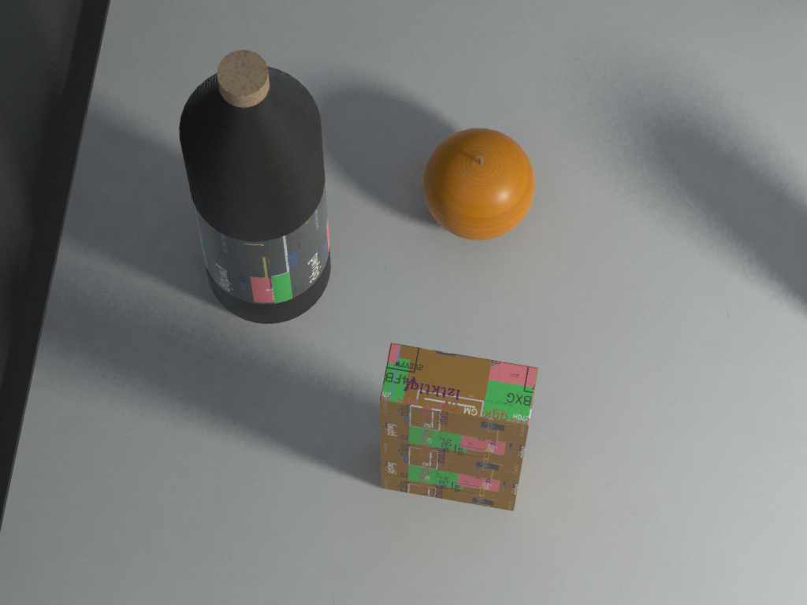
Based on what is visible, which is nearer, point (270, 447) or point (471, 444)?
point (471, 444)

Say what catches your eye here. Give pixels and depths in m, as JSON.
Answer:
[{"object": "box", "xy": [454, 425], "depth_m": 1.453}]

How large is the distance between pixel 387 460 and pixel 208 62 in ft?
1.172

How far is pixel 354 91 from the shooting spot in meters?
1.719

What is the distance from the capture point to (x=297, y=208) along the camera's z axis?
148.5cm

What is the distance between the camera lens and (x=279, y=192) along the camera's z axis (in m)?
1.446

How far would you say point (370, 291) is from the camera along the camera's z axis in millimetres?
1665

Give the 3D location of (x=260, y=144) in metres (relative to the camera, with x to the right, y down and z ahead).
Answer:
(-0.086, -0.095, 1.414)

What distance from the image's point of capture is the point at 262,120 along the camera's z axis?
1.404 metres

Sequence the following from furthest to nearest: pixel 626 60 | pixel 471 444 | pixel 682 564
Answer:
1. pixel 626 60
2. pixel 682 564
3. pixel 471 444

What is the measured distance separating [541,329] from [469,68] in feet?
0.687

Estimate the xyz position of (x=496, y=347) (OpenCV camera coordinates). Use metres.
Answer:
(0.065, 0.031, 1.651)

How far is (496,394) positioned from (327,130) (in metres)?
0.347

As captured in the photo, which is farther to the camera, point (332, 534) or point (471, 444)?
point (332, 534)

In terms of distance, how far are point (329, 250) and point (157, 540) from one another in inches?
9.12

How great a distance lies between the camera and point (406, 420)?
146.0 centimetres

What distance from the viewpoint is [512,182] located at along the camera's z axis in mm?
1623

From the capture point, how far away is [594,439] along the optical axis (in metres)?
1.627
